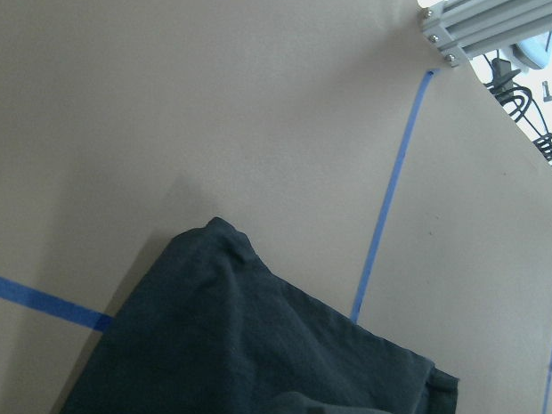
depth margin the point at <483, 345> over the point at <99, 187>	22.8 cm
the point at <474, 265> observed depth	48.2 cm
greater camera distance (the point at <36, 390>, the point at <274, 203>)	The point at <274, 203>
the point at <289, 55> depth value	34.3 cm
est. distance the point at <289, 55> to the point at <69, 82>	17.3 cm
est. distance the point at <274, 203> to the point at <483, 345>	33.2 cm
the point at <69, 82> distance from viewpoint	24.8 cm
